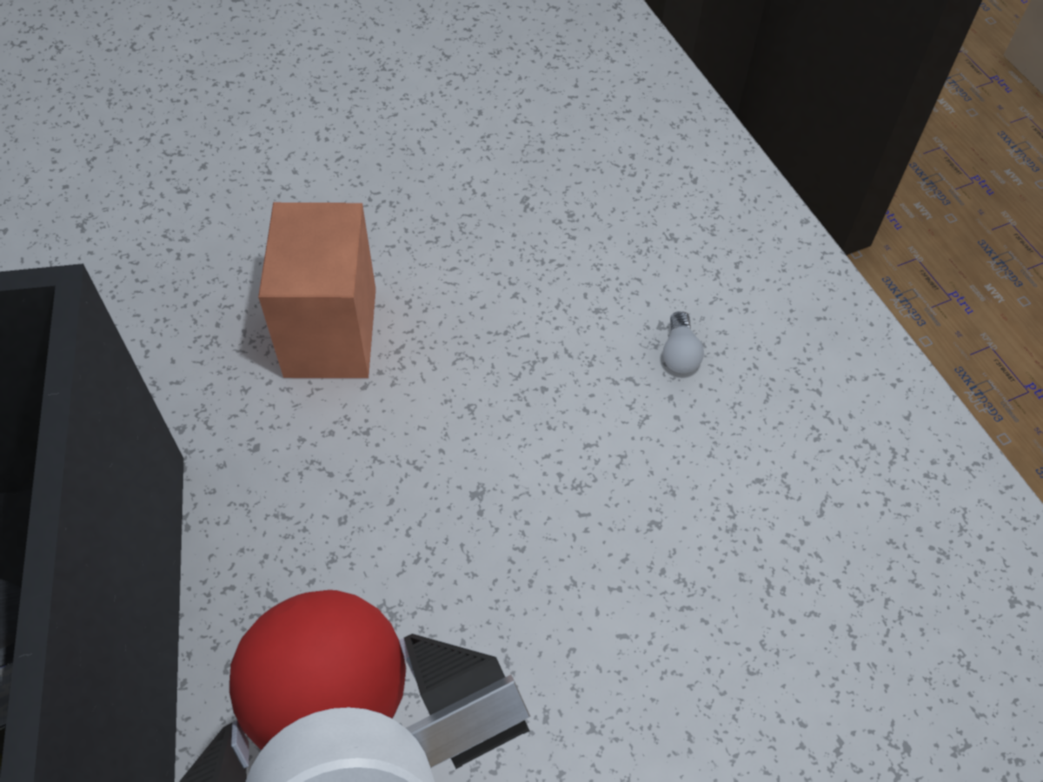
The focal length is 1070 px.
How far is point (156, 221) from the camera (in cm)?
68.4
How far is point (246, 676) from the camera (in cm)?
39.1
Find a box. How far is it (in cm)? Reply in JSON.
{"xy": [319, 289], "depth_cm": 55.8}
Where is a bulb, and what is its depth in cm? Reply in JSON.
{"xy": [682, 345], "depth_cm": 61.1}
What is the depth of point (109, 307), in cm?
64.7
